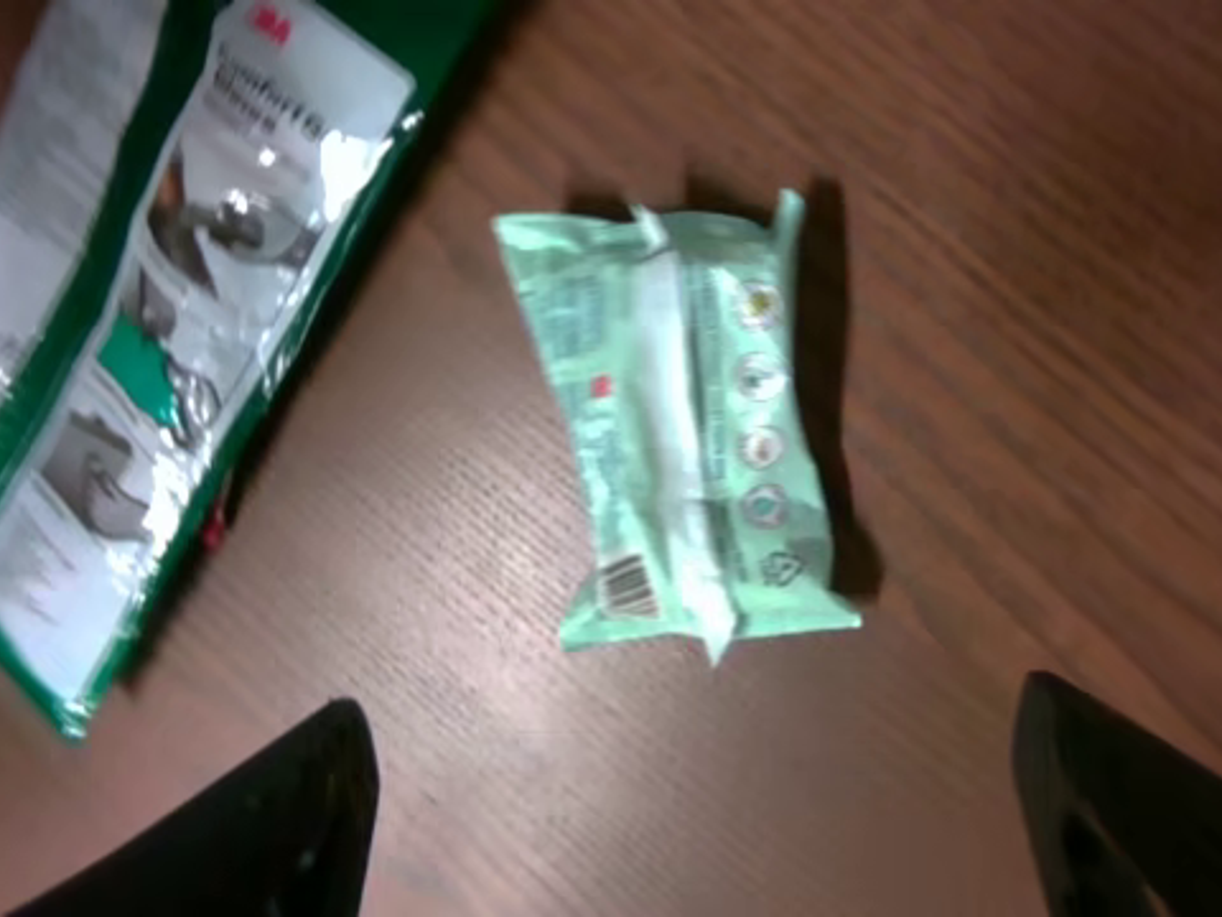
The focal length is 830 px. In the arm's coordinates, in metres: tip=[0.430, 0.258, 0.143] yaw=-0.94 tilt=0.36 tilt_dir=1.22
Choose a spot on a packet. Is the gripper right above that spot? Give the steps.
Packet: at (658, 296)
Spot straight below the gripper: (777, 525)
Error right in the picture ~ -0.029 m
Error up in the picture ~ 0.060 m
Picture right, in the arm's axes = (cos(yaw), sin(yaw)) = (cos(-0.94), sin(-0.94)) = (0.590, -0.808)
Picture up, in the arm's axes = (-sin(yaw), cos(yaw)) = (0.808, 0.590)
Move = error right * picture right + error up * picture up = -0.029 * (0.590, -0.808) + 0.060 * (0.808, 0.590) = (0.031, 0.059) m
New position = tip + move = (0.430, 0.258) + (0.031, 0.059) = (0.461, 0.317) m
Length of the move = sqrt(0.031**2 + 0.059**2) = 0.067 m
Lined up (within 0.02 m)? 0.067 >= 0.02, so no
